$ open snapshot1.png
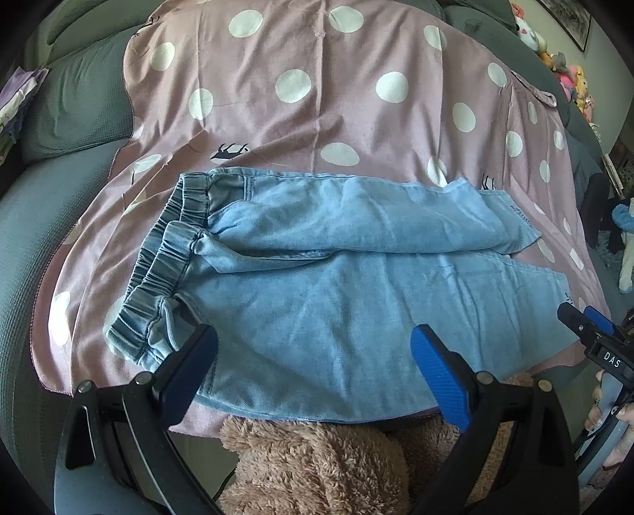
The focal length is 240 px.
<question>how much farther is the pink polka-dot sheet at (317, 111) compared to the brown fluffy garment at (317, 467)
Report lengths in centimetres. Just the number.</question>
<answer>28.6</answer>
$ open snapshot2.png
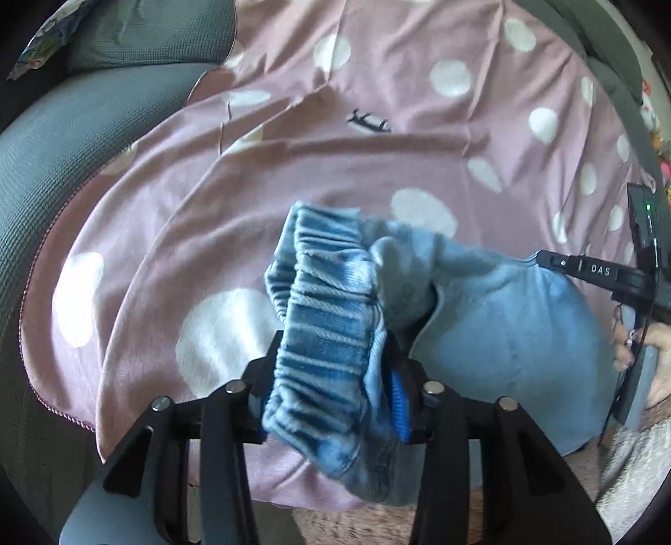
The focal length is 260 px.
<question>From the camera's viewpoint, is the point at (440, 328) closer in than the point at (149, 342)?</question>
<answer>No</answer>
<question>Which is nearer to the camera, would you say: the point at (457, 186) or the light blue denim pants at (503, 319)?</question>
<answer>light blue denim pants at (503, 319)</answer>
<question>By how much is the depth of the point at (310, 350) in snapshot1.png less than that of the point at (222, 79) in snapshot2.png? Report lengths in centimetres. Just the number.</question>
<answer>12.0</answer>
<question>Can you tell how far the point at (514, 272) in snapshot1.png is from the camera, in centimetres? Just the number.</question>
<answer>29.2</answer>
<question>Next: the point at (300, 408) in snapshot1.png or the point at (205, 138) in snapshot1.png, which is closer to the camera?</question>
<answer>point at (300, 408) in snapshot1.png</answer>
